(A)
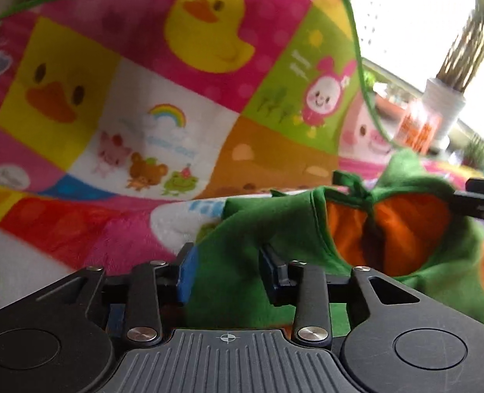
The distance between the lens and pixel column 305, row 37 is 35.2 cm.
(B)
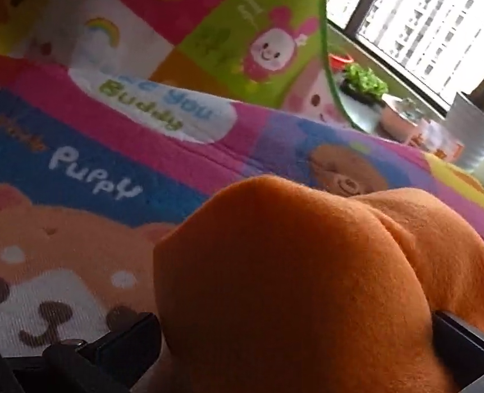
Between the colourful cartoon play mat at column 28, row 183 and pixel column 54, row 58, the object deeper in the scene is pixel column 54, row 58.
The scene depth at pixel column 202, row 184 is 28.2 cm.
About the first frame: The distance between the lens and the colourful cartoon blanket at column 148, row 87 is 33.6 cm.
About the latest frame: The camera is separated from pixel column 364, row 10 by 264.2 cm.
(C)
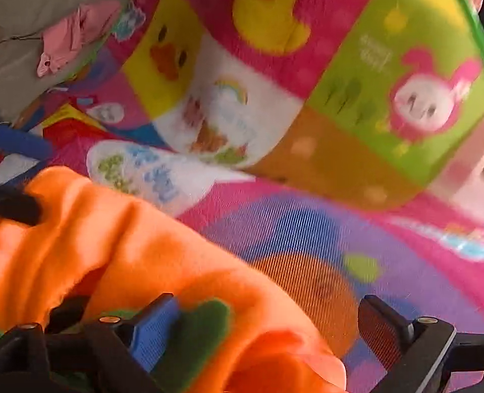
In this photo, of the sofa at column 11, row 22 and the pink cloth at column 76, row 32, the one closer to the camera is the pink cloth.
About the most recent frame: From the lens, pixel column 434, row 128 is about 40.6 cm away.
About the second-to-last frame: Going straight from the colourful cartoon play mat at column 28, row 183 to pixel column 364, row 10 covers 290.5 cm.
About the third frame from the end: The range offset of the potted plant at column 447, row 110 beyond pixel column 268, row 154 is 83.9 cm.
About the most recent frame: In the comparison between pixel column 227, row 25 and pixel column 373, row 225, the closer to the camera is pixel column 373, row 225.
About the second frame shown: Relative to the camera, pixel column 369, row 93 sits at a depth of 224.0 cm.
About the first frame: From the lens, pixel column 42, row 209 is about 18.2 cm away.
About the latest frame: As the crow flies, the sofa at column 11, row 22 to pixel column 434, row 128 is 166.2 cm.
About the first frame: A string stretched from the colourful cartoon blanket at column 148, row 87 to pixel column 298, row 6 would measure 22.7 cm.
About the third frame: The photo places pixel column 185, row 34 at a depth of 56.3 cm.
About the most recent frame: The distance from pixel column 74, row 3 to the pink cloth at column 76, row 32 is 43.6 cm.
